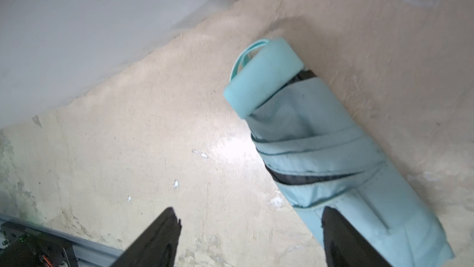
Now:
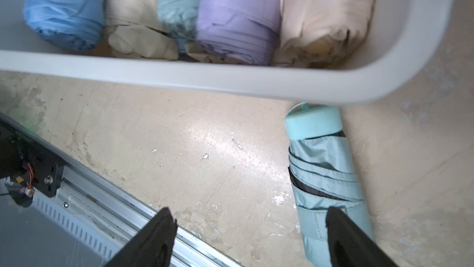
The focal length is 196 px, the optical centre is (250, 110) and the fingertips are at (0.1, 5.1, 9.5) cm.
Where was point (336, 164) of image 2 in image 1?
[313, 125]
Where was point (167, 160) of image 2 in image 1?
[144, 204]
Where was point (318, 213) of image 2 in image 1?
[318, 210]
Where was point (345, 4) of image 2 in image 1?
out of view
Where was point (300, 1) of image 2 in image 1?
out of view
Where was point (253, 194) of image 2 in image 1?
[245, 207]
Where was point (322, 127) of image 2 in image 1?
[269, 81]
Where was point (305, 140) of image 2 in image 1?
[257, 110]
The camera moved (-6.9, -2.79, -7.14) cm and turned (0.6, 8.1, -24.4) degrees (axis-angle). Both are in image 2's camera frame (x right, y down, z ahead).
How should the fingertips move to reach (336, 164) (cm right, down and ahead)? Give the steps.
Match in image 1: (313, 125)
Lens distortion: small
Without the rotation = (313, 125) rotated by (-0.6, -8.1, 24.4) degrees = (273, 145)
Disparity in x = 273 - 336 = -63 px
Pixels from centre = 273 - 250 = 23 px
Depth = (focal length * move right - pixels from centre * move ahead) / disparity = (196 * (-6.9) - 23 * (-7.14)) / (-63) = (-1352.4 - (-164.22)) / (-63) = -1188.18 / (-63) = 18.9 cm
Right of the camera ~ 8.3 cm
Down from the camera ~ 4.8 cm
Offset = (right, down, depth) - fingertips = (8.3, 4.8, 18.9) - (0.1, 5.1, 9.5) = (8.2, -0.3, 9.4) cm
Between the fingers? no
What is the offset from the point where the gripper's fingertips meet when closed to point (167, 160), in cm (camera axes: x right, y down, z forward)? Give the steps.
Match in image 1: (144, 204)
Lens distortion: small
Without the rotation = (144, 204) rotated by (-0.6, -8.1, 24.4) degrees = (70, 152)
Disparity in x = 70 - 167 = -97 px
Pixels from centre = 70 - 250 = -180 px
Depth = (focal length * move right - pixels from centre * move ahead) / disparity = (196 * (-6.9) - (-180) * (-7.14)) / (-97) = (-1352.4 - 1285.2) / (-97) = -2637.6 / (-97) = 27.2 cm
Right of the camera ~ -11.5 cm
Down from the camera ~ 6.5 cm
Offset = (right, down, depth) - fingertips = (-11.5, 6.5, 27.2) - (0.1, 5.1, 9.5) = (-11.6, 1.4, 17.7) cm
Between the fingers? no
